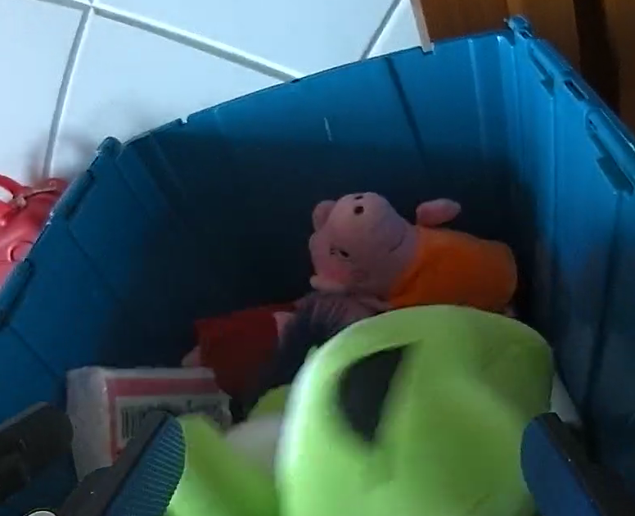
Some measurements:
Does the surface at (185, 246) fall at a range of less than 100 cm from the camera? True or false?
true
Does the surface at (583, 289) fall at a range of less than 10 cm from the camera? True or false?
false
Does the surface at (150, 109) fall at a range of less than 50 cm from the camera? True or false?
false
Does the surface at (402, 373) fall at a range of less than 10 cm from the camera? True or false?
false
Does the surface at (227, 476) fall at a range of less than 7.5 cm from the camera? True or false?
false
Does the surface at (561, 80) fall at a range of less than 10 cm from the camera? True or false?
false
